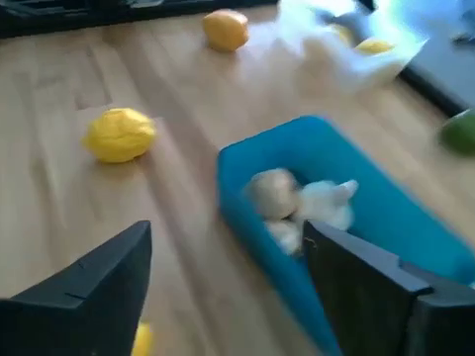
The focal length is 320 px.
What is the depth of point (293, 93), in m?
0.433
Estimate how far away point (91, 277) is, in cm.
6.5
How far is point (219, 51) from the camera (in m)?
0.476
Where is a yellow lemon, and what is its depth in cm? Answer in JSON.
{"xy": [121, 133], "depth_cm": 30.6}
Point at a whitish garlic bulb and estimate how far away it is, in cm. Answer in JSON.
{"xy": [270, 188], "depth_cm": 26.9}
